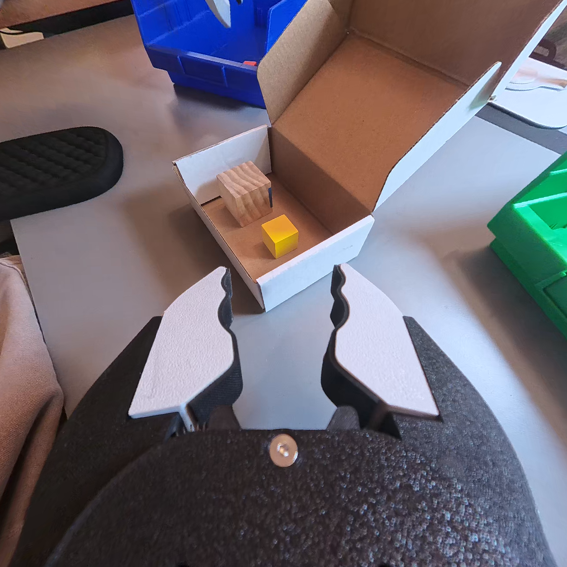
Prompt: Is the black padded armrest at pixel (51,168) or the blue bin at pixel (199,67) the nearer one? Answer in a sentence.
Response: From the camera's viewpoint, the closer of the black padded armrest at pixel (51,168) and the blue bin at pixel (199,67) is the black padded armrest.

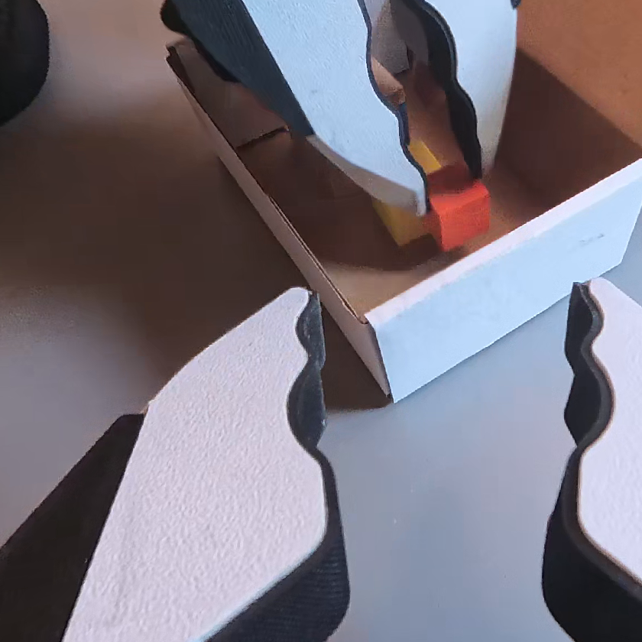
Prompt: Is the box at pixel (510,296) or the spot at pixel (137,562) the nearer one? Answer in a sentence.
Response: From the camera's viewpoint, the closer of the box at pixel (510,296) and the spot at pixel (137,562) is the spot at pixel (137,562).

